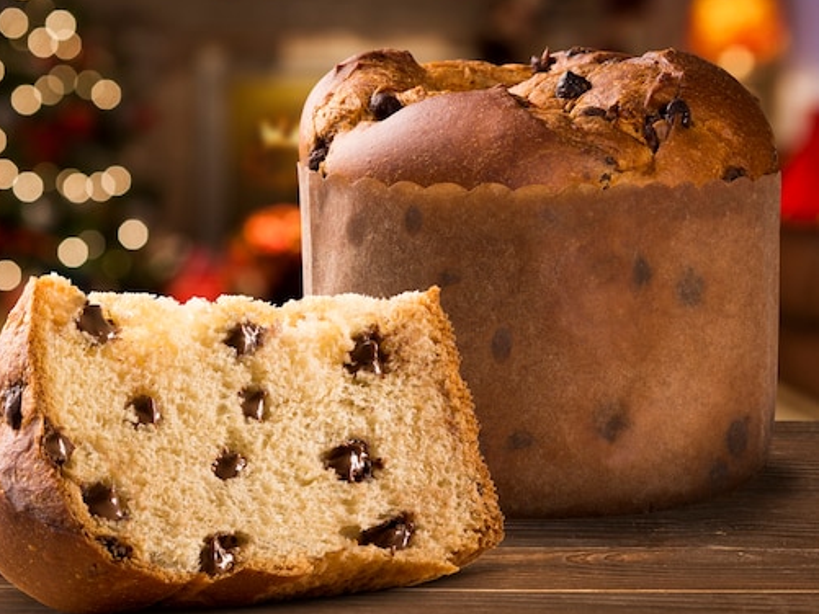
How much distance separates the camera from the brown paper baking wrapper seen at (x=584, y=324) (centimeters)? 79.2 centimeters
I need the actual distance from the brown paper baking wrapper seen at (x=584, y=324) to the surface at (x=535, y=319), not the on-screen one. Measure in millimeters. 18 millimeters
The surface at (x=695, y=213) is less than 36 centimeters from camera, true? no
